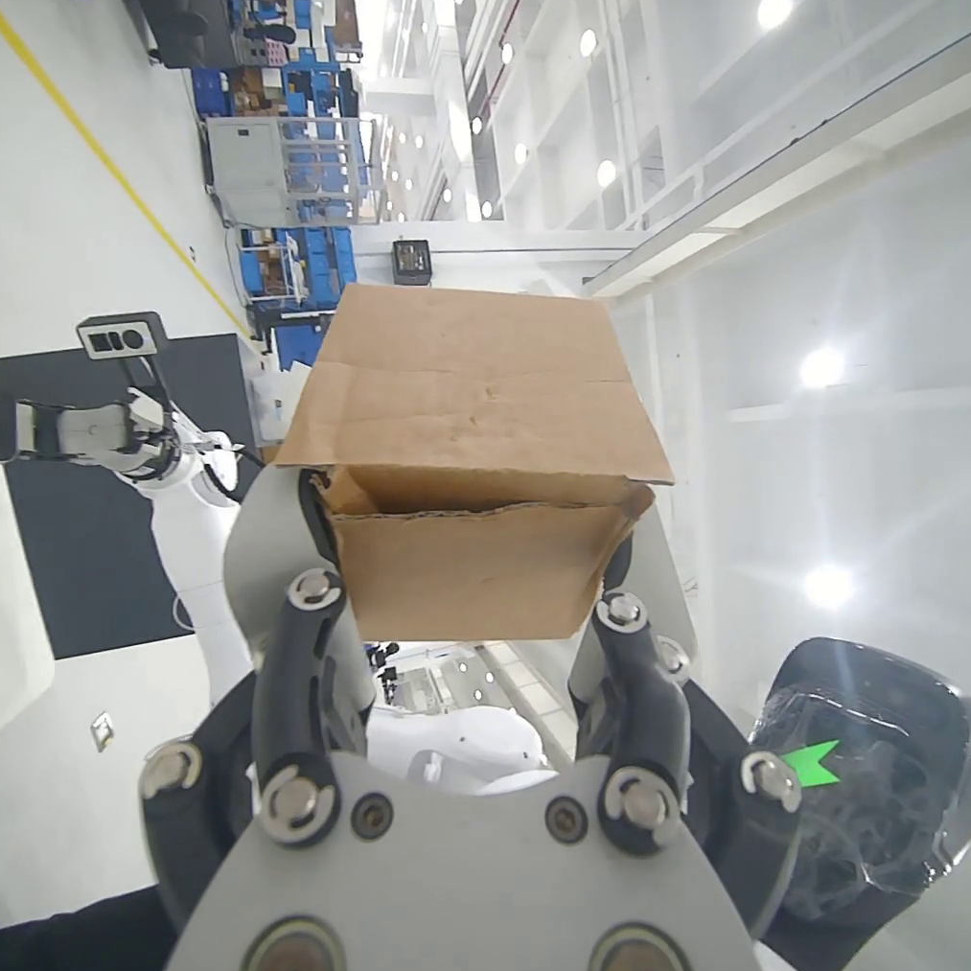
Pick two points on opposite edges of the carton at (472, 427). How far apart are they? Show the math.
Actual size ≈ 10.7 cm
Edge pixels: (470, 641), (474, 292)
Size in pixels = sqrt((474 - 470)^2 + (641 - 292)^2) = 349 px
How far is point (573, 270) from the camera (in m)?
7.391
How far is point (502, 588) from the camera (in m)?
0.125
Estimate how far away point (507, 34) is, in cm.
633.0
